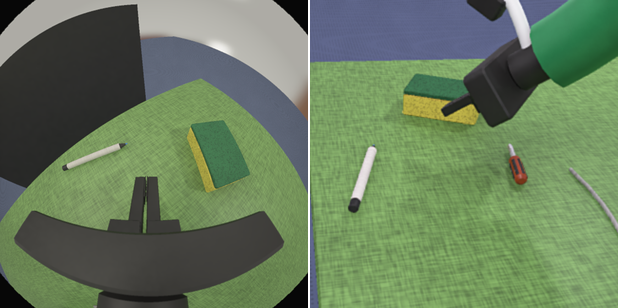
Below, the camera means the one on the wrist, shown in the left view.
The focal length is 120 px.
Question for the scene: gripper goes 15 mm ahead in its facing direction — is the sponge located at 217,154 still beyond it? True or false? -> True.
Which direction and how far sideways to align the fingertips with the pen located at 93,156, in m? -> left by 0.087
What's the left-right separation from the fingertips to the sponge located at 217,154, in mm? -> right by 89
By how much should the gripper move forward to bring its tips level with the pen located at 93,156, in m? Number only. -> 0.066
